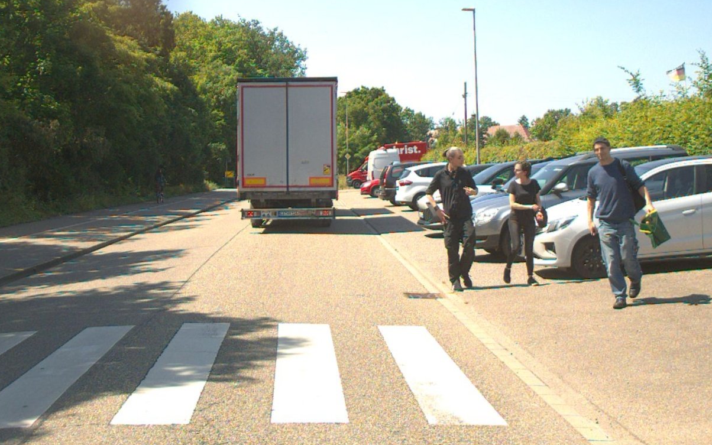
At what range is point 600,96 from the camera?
101 feet

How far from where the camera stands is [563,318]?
10.1m

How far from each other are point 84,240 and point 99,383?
669 inches

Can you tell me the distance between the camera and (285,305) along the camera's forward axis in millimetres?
11196

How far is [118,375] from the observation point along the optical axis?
290 inches

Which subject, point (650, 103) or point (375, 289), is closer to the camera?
point (375, 289)

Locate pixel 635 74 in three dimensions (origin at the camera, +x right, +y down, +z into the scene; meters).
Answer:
(7.92, -4.00, 27.41)

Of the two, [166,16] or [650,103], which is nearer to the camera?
[650,103]

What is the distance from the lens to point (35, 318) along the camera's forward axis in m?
10.8

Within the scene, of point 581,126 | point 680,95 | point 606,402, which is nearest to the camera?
point 606,402

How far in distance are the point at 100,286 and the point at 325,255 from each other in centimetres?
536

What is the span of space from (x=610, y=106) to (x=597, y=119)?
584mm

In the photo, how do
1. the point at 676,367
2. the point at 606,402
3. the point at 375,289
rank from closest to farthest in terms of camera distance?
the point at 606,402, the point at 676,367, the point at 375,289

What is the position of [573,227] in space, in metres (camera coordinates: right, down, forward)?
(2.98, 0.06, 13.28)

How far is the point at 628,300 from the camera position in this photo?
10585 millimetres

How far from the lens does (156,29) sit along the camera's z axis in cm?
6412

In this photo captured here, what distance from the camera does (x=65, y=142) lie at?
1624 inches

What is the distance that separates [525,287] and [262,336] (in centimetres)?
470

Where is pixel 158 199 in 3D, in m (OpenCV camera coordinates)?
(-10.63, -1.19, 50.89)

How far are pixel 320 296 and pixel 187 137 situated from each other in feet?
190

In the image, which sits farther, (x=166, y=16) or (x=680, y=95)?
(x=166, y=16)

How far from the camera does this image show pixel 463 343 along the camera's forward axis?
29.6 feet

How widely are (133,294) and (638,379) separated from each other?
7283mm
